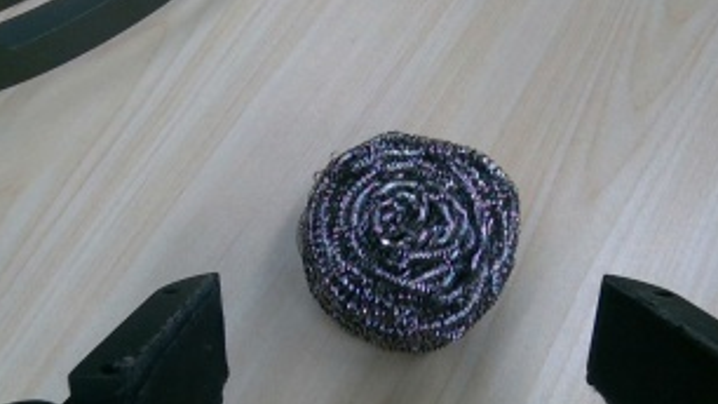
Input: Hey, how wide's the steel-wool scourer, in meters? Round it. Digits only.
Output: 0.05
